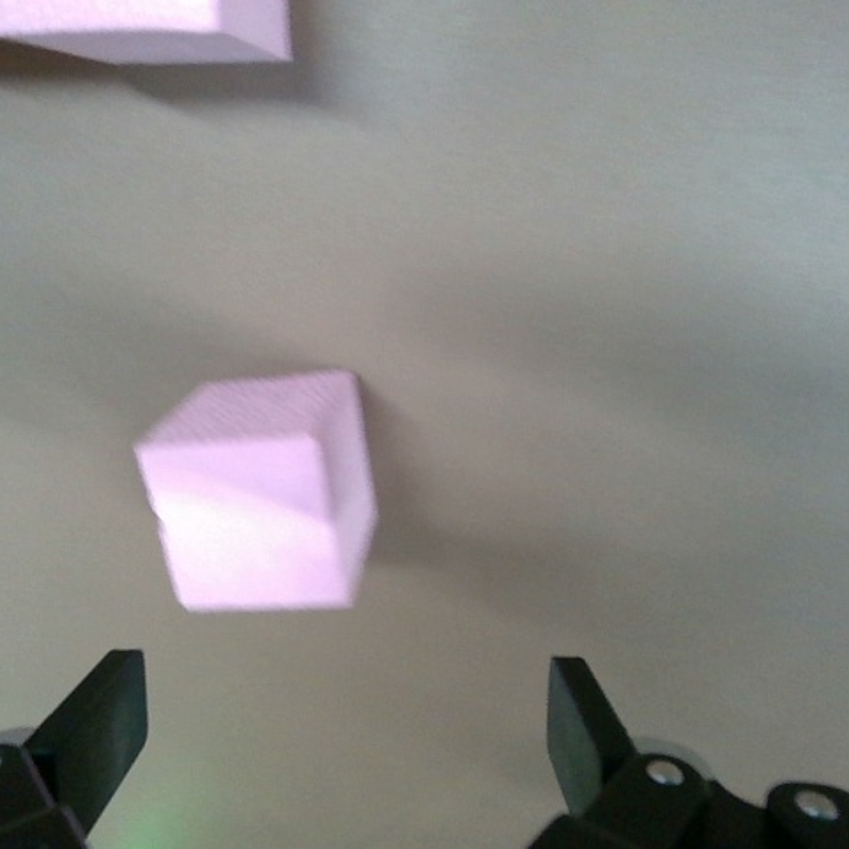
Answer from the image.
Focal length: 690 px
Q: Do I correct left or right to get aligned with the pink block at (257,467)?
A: The side of the gripper that the pink block at (257,467) is on is the left.
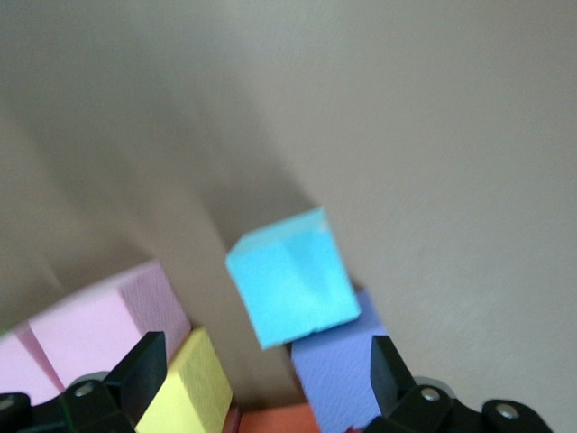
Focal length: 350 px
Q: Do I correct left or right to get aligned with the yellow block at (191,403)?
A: The side of the gripper that the yellow block at (191,403) is on is the left.
